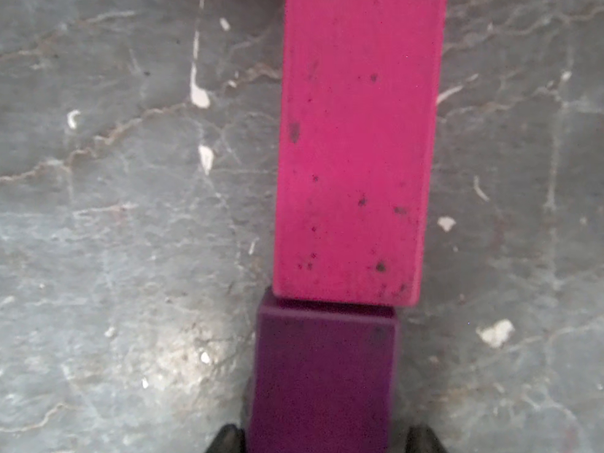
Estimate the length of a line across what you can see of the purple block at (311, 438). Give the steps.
Physical size: about 2.8 cm
Edge pixels: (246, 432), (386, 447)
Size in the image = sqrt((386 - 246)^2 + (447 - 432)^2) = 141 px
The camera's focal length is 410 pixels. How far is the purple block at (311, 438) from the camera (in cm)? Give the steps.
Distance from the camera = focal length * physical size / size in the image = 410 * 2.8 / 141 = 8.1 cm
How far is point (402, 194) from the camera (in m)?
0.08
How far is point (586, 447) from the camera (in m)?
0.10
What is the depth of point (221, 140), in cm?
9.0
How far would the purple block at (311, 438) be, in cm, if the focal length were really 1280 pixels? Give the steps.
Distance from the camera = focal length * physical size / size in the image = 1280 * 2.8 / 141 = 25.4 cm
